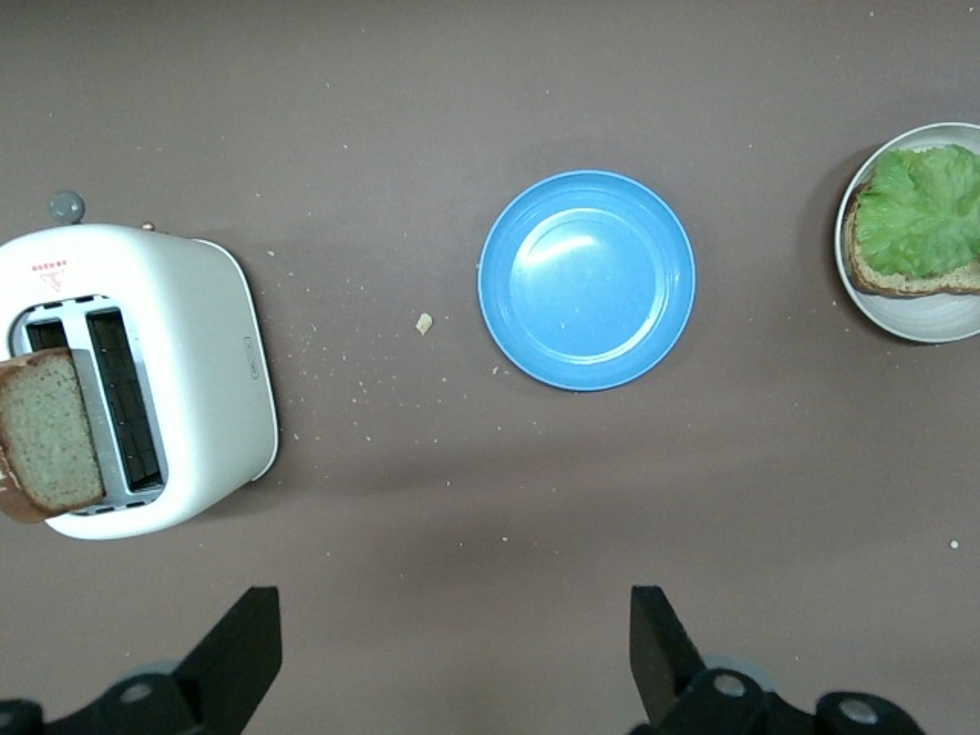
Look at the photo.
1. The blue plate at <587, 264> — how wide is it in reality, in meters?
About 0.198 meters
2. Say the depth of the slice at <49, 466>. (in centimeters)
About 37.2 centimeters
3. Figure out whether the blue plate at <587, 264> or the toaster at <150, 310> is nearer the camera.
The toaster
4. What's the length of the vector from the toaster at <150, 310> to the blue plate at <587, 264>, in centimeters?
About 36.0 centimeters
